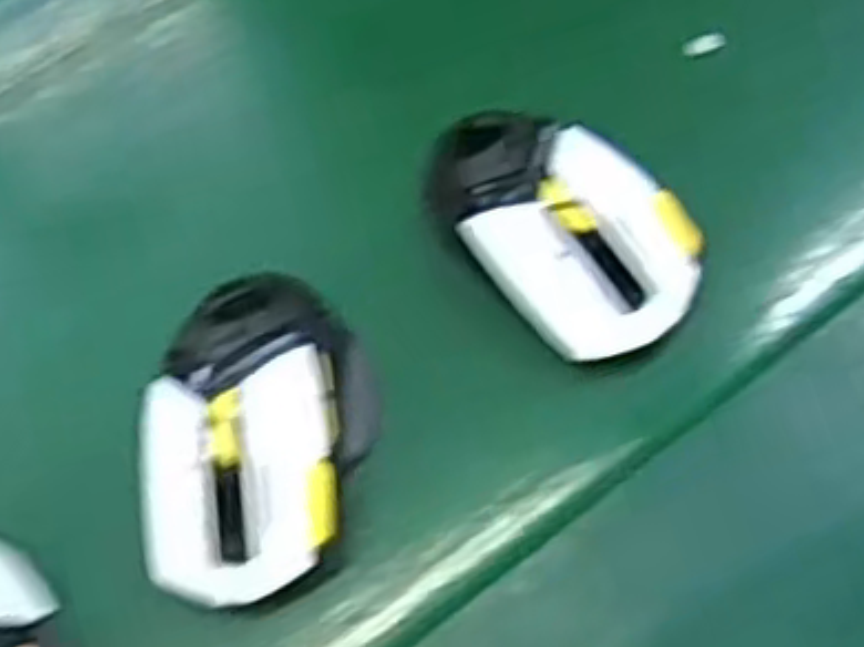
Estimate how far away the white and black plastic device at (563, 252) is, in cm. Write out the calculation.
Opposite edges: (459, 118), (673, 332)
True span ≈ 11.2 cm
Apparent span = √((673 - 459)² + (332 - 118)²) = 303 px
Focal length ≈ 1350 px
Distance = focal length · true span / apparent span = 1350 · 11.2 / 303 = 49.9 cm
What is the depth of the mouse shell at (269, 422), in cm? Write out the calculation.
Opposite edges: (255, 274), (255, 607)
True span ≈ 11.4 cm
Apparent span = 607 - 274 = 333 px
Distance = focal length · true span / apparent span = 1350 · 11.4 / 333 = 46.2 cm
